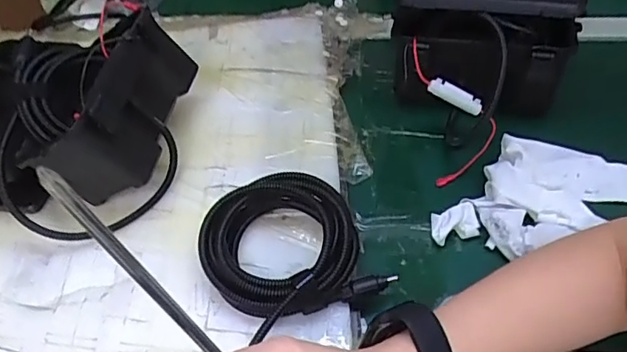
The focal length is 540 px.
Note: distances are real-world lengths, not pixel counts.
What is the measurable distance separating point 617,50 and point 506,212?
0.291 meters

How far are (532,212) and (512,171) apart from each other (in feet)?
0.131

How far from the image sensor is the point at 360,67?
63.3cm

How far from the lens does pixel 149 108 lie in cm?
50.5

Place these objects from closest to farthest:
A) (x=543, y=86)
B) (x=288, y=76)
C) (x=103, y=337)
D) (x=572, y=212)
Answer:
1. (x=103, y=337)
2. (x=572, y=212)
3. (x=543, y=86)
4. (x=288, y=76)

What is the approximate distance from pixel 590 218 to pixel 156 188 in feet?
1.297

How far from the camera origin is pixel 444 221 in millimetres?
475

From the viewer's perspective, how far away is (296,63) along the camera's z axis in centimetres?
62.4

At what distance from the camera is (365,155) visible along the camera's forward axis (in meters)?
0.550

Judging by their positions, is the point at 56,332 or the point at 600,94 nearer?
the point at 56,332

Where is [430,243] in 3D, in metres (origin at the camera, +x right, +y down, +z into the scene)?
(0.104, 0.060, 0.476)

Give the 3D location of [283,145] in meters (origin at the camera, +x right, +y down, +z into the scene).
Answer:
(-0.030, -0.031, 0.551)

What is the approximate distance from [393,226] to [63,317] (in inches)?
11.41

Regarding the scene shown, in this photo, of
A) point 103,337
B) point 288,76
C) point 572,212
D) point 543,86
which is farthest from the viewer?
point 288,76

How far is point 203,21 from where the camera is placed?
2.338 ft

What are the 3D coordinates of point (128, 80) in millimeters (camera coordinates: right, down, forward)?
(-161, -84, 483)

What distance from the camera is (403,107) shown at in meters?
0.582

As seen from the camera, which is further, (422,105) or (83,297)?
(422,105)

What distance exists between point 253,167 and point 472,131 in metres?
0.220

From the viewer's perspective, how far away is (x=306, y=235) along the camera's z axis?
0.474 m

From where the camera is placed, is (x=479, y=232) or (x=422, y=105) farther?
(x=422, y=105)

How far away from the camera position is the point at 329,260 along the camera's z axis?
422 mm

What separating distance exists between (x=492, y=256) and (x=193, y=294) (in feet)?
0.834
